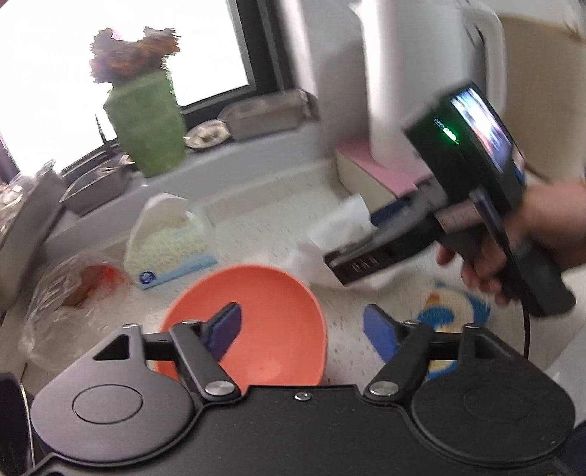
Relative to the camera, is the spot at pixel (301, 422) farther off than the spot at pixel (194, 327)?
No.
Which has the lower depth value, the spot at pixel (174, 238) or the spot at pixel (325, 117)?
In this photo, of the spot at pixel (174, 238) and the spot at pixel (325, 117), the one closer to the camera is the spot at pixel (174, 238).
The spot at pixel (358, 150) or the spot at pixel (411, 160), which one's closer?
Checking the spot at pixel (411, 160) against the spot at pixel (358, 150), the one with less depth is the spot at pixel (411, 160).
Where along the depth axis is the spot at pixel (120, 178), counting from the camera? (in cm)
The distance between the lens and the spot at pixel (120, 178) is 38.3cm.
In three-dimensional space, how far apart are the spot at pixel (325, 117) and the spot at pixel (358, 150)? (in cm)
The spot at pixel (325, 117) and the spot at pixel (358, 150) sit about 7.7cm from each other.
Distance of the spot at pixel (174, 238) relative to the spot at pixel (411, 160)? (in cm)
The direct distance between the spot at pixel (411, 160) and the spot at pixel (174, 238) works out to 32.3cm.
